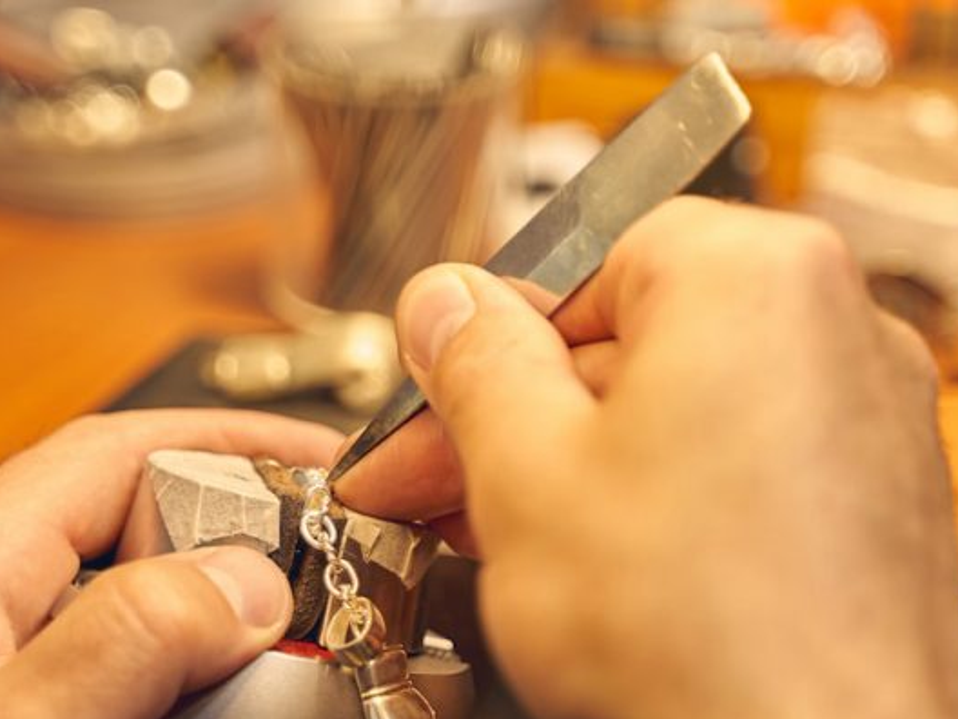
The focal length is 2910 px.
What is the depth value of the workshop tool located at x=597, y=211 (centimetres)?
63.5 centimeters
